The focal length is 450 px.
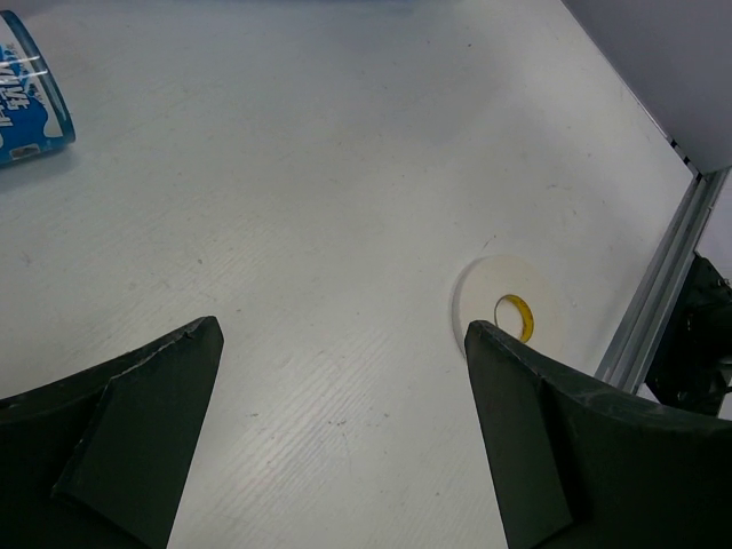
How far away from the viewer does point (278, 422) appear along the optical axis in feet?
0.897

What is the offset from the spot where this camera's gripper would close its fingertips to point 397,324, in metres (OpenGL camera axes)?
(0.034, -0.016, -0.177)

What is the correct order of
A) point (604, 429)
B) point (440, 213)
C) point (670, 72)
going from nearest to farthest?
1. point (604, 429)
2. point (440, 213)
3. point (670, 72)

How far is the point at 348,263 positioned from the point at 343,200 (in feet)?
0.159

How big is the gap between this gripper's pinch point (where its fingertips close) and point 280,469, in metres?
0.158

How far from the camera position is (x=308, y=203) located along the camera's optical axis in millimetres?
320

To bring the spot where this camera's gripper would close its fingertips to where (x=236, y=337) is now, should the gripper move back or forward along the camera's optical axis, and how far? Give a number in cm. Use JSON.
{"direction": "forward", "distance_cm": 12.6}

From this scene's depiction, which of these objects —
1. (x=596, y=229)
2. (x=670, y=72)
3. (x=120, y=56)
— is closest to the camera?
(x=120, y=56)

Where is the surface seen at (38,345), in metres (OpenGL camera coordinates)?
(-0.166, -0.035, -0.231)

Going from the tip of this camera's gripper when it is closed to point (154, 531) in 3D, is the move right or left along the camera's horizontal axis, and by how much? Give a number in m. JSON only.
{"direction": "left", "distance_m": 0.043}

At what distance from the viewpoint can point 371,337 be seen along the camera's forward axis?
0.315m

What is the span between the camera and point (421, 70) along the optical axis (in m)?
0.404

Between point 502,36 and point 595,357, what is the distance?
340 mm

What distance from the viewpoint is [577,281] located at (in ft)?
1.384

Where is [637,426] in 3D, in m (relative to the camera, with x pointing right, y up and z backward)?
(0.038, -0.020, -0.061)

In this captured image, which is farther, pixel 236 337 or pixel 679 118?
pixel 679 118

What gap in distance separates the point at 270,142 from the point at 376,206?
0.299 ft

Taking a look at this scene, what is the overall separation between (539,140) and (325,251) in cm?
27.5

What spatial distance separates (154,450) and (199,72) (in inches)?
11.08

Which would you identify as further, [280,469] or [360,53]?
[360,53]

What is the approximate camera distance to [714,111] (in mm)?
577

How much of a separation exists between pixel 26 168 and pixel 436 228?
0.276 meters

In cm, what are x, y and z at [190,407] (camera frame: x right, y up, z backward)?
(-4.7, -3.6, -12.6)

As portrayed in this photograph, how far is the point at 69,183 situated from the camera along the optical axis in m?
0.256

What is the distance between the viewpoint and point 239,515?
251 mm

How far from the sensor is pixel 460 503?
1.024 feet
